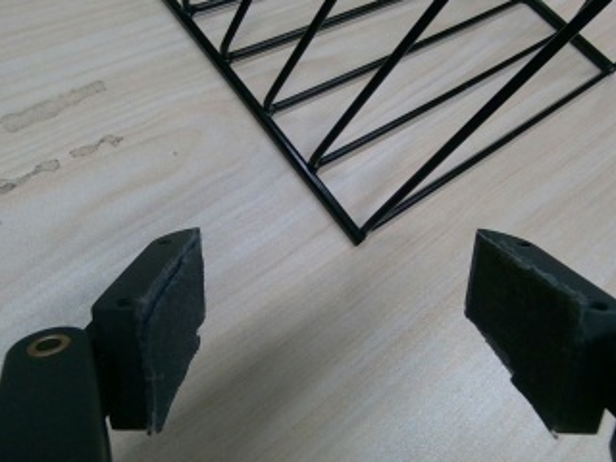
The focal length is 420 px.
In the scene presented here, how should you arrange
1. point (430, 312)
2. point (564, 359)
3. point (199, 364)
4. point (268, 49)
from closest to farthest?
point (564, 359) < point (199, 364) < point (430, 312) < point (268, 49)

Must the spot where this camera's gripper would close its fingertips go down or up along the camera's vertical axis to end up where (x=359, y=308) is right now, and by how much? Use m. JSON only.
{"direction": "down", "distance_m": 0.021}

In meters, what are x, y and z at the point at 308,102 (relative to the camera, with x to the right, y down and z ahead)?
(0.000, -0.056, 0.182)

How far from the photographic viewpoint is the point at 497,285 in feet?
0.300

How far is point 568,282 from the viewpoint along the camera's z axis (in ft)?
0.248

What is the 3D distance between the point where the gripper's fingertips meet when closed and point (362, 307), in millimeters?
42

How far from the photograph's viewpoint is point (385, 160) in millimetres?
178

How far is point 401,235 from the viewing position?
0.536 feet

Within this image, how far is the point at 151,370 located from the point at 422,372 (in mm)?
101

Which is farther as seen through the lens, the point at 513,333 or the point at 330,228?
the point at 330,228

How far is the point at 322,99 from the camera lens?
18.5 cm

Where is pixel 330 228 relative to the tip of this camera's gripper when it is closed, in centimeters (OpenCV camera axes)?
(0.0, -0.8, 4.6)

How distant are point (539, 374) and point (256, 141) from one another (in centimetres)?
12.7

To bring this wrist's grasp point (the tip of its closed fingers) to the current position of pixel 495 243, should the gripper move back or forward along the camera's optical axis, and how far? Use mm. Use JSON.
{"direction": "back", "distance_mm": 21}

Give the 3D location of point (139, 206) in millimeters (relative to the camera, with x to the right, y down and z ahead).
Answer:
(-60, -9, 146)

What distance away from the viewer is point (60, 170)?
14.5 cm

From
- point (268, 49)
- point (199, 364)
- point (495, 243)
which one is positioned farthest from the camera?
point (268, 49)

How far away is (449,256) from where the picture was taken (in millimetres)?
164

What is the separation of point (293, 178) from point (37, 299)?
0.096 metres

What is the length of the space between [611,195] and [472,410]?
0.128 meters

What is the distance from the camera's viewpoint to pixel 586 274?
0.570 feet

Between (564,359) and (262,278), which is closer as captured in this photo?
(564,359)

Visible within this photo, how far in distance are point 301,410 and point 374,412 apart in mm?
24

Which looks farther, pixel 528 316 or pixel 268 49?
pixel 268 49

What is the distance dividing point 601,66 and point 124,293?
0.900 ft

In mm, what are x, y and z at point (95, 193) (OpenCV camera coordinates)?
(-75, -13, 145)

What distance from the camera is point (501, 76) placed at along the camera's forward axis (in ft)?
0.710
